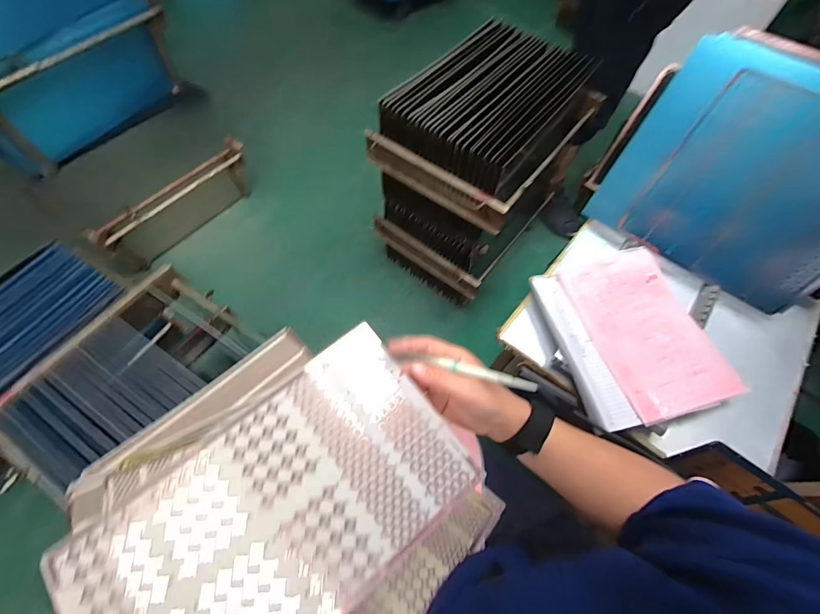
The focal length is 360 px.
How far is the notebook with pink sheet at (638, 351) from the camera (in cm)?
63.9
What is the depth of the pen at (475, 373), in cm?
34.3
